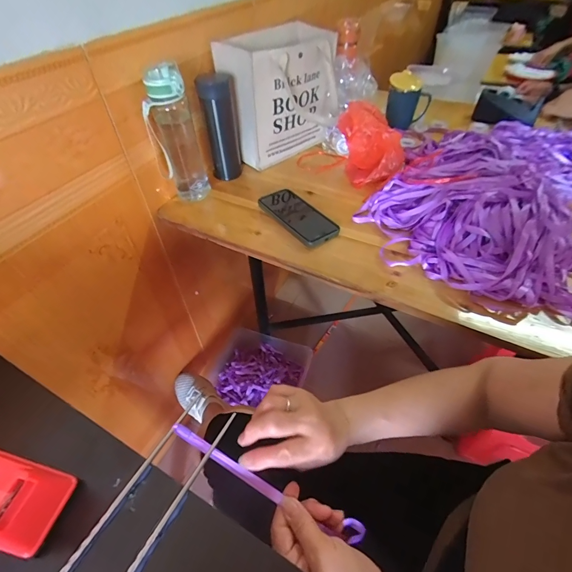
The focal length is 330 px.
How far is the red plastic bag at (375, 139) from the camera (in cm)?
66.6
